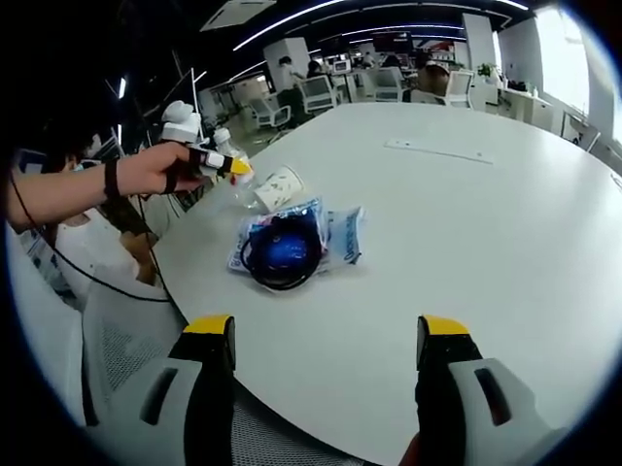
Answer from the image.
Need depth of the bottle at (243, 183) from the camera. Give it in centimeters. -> approximately 38.0 centimeters
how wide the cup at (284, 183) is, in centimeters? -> approximately 5.7 centimeters
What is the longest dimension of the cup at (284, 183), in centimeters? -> approximately 8.2 centimeters
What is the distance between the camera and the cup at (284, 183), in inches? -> approximately 14.3 inches
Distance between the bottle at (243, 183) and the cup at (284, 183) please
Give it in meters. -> approximately 0.088 meters
